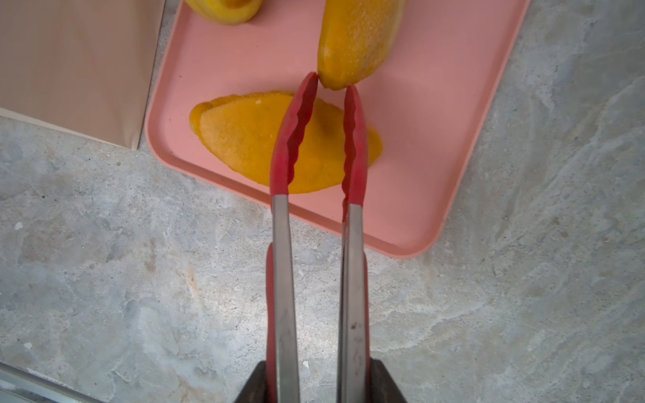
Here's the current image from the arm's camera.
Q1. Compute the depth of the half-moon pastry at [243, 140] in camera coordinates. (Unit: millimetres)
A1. The depth is 180 mm.

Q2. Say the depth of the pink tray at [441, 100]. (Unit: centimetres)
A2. The pink tray at [441, 100] sits about 23 cm away.

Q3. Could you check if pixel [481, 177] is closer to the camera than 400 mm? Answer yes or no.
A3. yes

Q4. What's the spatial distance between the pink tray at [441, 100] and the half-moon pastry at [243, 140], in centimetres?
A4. It's about 17 cm.

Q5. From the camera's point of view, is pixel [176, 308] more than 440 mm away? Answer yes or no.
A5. no

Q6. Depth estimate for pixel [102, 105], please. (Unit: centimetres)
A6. It's roughly 21 cm from the lens.

